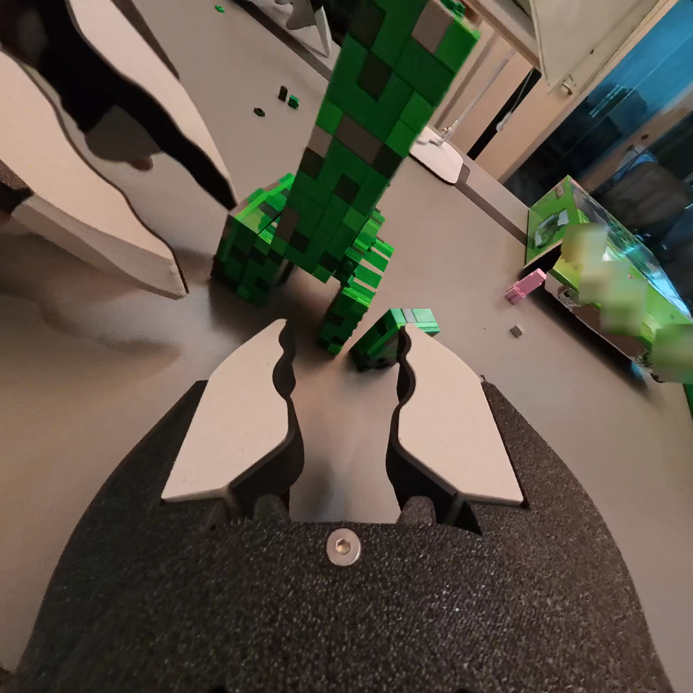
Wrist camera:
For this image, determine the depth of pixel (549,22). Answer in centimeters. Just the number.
32.8

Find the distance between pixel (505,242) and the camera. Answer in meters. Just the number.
0.430

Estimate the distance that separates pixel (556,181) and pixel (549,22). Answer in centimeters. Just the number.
387.5

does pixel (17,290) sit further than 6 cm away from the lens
yes

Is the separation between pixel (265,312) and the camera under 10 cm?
no

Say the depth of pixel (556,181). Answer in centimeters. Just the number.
323.4

